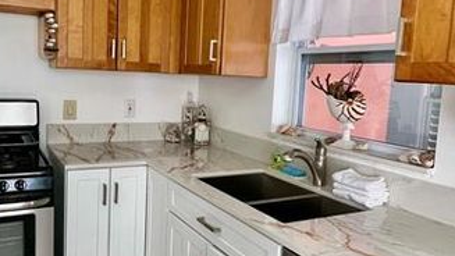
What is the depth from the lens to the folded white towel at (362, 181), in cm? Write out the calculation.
Edge pixels: (332, 174), (386, 184)
Real size parallel to the image plane ~ 21.5 cm
Size in pixels = sqrt((386 - 332)**2 + (184 - 174)**2) = 55 px
Focal length ~ 410 px
Depth = focal length * real size / size in pixels = 410 * 21.5 / 55 = 160.3 cm
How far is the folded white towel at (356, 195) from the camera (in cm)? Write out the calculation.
Edge pixels: (332, 192), (389, 194)
Real size parallel to the image plane ~ 22.1 cm
Size in pixels = sqrt((389 - 332)**2 + (194 - 192)**2) = 57 px
Depth = focal length * real size / size in pixels = 410 * 22.1 / 57 = 159.0 cm
